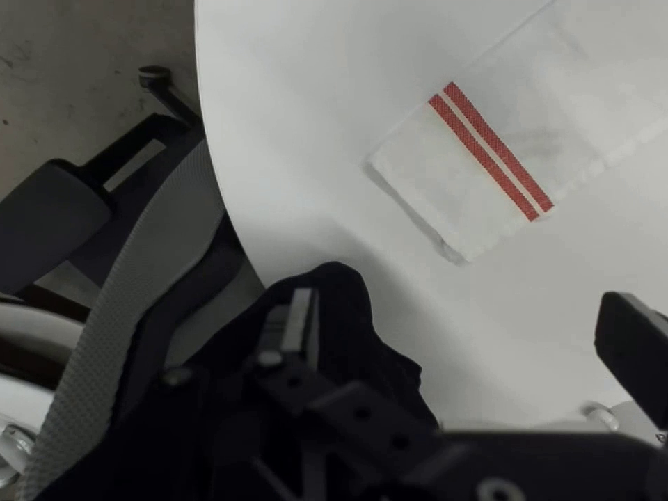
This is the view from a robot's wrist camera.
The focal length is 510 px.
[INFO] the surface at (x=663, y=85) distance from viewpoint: 38.5 centimetres
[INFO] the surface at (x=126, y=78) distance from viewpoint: 120.4 centimetres
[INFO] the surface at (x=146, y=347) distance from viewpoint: 35.6 centimetres
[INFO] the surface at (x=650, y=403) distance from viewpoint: 13.0 centimetres
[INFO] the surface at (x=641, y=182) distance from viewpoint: 42.7 centimetres
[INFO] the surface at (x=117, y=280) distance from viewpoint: 41.6 centimetres
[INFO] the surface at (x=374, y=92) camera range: 40.9 centimetres
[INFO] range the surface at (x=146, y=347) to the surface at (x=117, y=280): 8.6 centimetres
